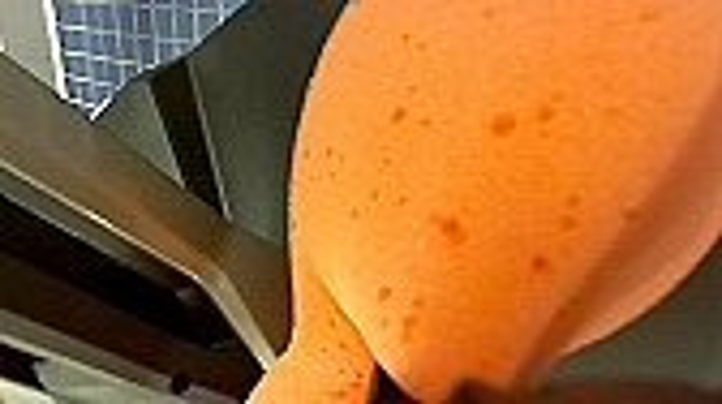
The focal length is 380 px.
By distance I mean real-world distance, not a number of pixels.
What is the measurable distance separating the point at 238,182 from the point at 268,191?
0.038 metres

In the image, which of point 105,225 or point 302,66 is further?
point 302,66

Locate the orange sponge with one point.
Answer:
(483, 182)

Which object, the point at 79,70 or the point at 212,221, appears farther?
the point at 79,70

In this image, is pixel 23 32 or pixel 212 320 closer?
pixel 212 320

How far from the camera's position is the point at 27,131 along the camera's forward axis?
0.123 m

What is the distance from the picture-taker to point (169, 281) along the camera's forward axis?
171 mm

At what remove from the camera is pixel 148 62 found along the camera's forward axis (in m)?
0.722

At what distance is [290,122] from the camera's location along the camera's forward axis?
327mm

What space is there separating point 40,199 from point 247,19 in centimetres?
26.9

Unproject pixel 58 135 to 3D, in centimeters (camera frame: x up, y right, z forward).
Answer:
(2.4, -10.2, 12.9)

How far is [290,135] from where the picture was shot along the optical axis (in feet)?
1.077

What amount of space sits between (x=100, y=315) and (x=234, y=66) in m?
0.274

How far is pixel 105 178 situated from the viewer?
0.139 metres

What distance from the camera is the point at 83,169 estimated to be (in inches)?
5.28

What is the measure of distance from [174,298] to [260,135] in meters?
0.201

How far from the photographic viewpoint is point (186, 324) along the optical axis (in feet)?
0.593

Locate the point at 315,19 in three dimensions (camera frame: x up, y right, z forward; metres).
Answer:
(0.151, -0.028, 0.304)
